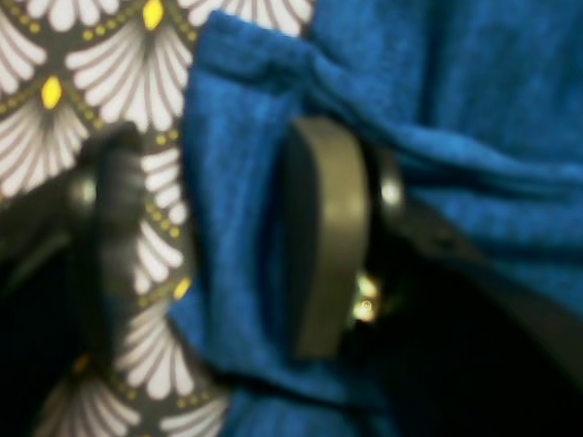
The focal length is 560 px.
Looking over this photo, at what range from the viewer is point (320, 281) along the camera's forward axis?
9.2cm

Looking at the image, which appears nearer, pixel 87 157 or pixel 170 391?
pixel 87 157

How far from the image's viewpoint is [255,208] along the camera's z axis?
0.378 ft

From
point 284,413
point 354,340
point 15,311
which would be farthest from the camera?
point 284,413

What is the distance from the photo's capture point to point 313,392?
0.12 meters

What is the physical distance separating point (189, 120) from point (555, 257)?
7.5cm

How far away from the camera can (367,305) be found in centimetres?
9.8

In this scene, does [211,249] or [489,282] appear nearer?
[489,282]

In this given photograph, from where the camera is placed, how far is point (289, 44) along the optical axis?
11.4 cm

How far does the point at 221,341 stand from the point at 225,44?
0.206ft

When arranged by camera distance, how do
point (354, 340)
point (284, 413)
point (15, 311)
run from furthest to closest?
point (284, 413)
point (354, 340)
point (15, 311)

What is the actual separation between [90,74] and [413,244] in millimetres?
76

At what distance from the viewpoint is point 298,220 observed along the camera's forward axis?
0.327ft

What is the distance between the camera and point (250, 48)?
0.373 feet

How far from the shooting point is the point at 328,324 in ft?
0.32

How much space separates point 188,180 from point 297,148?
0.099 feet

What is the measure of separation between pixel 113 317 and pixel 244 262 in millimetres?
30

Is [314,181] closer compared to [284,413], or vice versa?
[314,181]

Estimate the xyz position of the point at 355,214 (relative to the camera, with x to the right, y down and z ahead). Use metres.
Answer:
(0.010, -0.001, 0.089)

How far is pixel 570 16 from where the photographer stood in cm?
11.6

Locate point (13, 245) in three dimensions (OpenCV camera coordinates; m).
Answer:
(-0.041, 0.004, 0.079)

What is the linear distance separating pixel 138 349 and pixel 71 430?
2.6cm

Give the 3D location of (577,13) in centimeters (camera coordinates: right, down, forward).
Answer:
(5.6, -4.1, 11.6)
